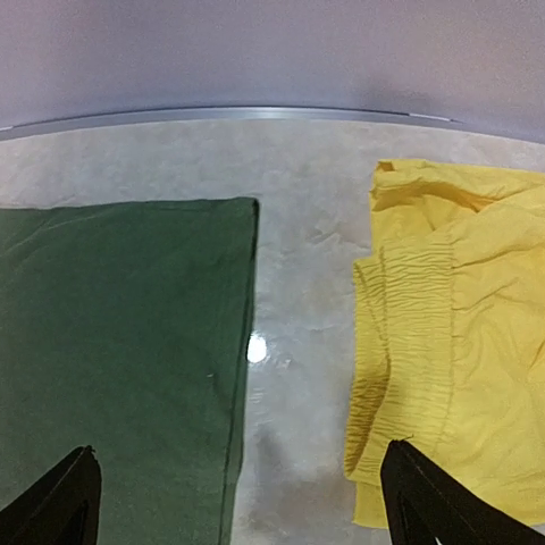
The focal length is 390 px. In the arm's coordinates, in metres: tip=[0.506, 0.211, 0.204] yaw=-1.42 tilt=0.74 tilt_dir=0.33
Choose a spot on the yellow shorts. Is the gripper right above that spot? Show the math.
Yellow shorts: at (478, 281)
Going straight down, the gripper lands at: (283, 413)
Error right in the picture ≈ 0.144 m
Error up in the picture ≈ 0.079 m
Picture right, in the arm's axes = (cos(yaw), sin(yaw)) = (cos(-1.42), sin(-1.42)) = (0.150, -0.989)
Picture up, in the arm's axes = (-sin(yaw), cos(yaw)) = (0.989, 0.150)
Move = error right * picture right + error up * picture up = 0.144 * (0.150, -0.989) + 0.079 * (0.989, 0.150) = (0.100, -0.131) m
New position = tip + move = (0.506, 0.211) + (0.100, -0.131) = (0.606, 0.080) m
Distance to move = sqrt(0.100^2 + (-0.131)^2) = 0.165 m
Lined up (within 0.02 m)? 0.165 >= 0.02, so no
